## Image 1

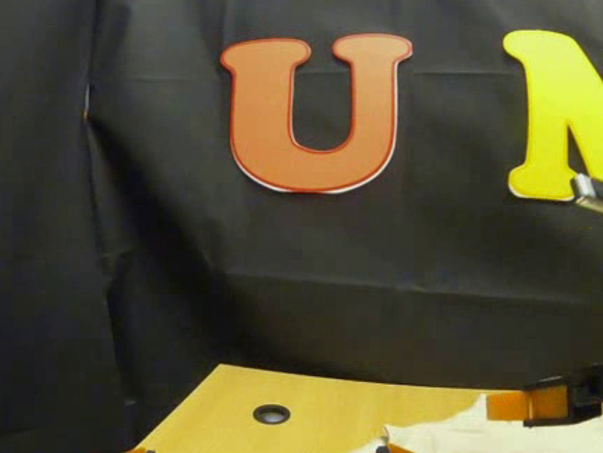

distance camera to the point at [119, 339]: 773 millimeters
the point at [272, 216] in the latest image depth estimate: 715 millimeters
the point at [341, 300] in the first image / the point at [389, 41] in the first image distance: 478 millimeters
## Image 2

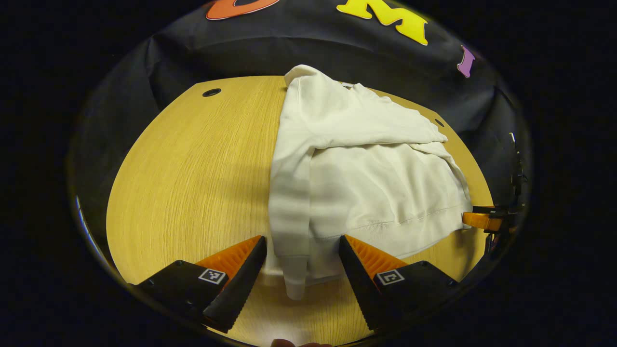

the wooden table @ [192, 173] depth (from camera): 156 millimeters
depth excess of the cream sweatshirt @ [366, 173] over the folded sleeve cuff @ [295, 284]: 76 millimeters
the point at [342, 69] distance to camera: 378 millimeters
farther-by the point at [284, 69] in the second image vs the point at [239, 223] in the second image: 237 millimeters
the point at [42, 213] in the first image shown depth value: 670 millimeters
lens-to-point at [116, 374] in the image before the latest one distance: 764 millimeters
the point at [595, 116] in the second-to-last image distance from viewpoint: 545 millimeters
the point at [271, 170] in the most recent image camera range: 165 millimeters
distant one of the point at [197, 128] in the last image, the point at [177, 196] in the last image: the point at [197, 128] in the last image
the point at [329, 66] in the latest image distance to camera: 369 millimeters
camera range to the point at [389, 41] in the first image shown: 650 millimeters
